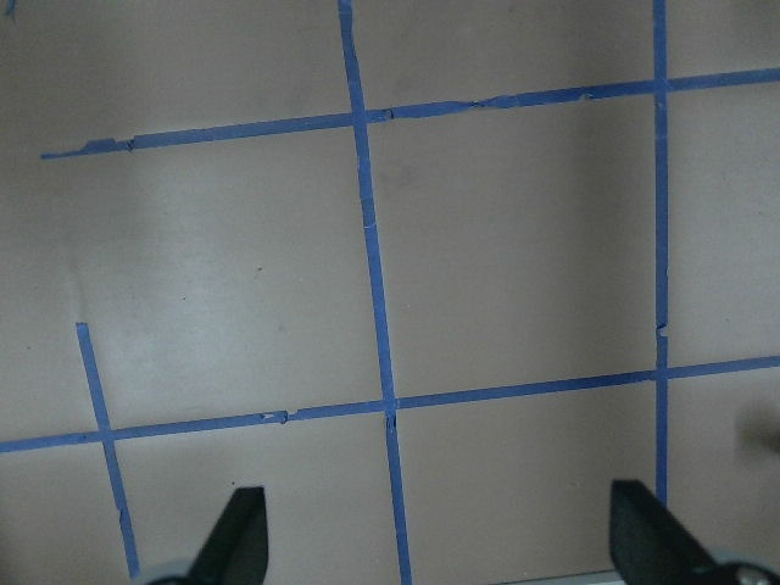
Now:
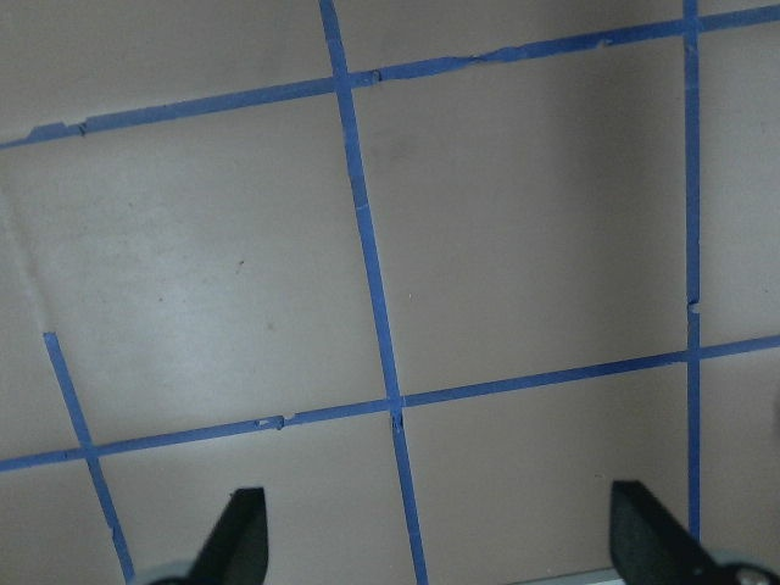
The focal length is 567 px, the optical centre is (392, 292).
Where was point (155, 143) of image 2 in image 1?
[192, 160]
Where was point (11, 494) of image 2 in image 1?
[30, 472]
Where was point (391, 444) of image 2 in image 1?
[384, 443]
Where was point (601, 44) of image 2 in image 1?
[583, 97]
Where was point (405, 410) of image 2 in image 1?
[398, 411]
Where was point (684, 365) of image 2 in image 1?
[653, 383]
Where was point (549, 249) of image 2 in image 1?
[533, 272]
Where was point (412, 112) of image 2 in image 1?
[418, 146]
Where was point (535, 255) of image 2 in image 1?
[521, 276]
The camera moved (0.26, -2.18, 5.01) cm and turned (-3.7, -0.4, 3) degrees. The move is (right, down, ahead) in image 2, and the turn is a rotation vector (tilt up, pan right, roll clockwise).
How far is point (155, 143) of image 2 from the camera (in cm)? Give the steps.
In image 1: (192, 160)
Lens distortion: small
With the camera's turn undone = (192, 160) rotated by (3.7, 0.4, -3) degrees = (185, 132)
Parallax in x = 185 - 155 = 30 px
Pixels from centre = 185 - 392 = -207 px
Depth = (focal length * move right - pixels from centre * move ahead) / parallax = (567 * 0.26 - (-207) * 5.01) / 30 = (147.42 - (-1037.07)) / 30 = 1184.49 / 30 = 39.5 cm
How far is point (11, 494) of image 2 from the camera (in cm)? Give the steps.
In image 1: (30, 472)
Lens distortion: small
With the camera's turn undone = (30, 472) rotated by (3.7, 0.4, -3) degrees = (51, 450)
Parallax in y = 450 - 494 = -44 px
Pixels from centre = 450 - 292 = 158 px
Depth = (focal length * move down - pixels from centre * move ahead) / parallax = (567 * (-2.18) - 158 * 5.01) / (-44) = (-1236.06 - 791.58) / (-44) = -2027.64 / (-44) = 46.1 cm
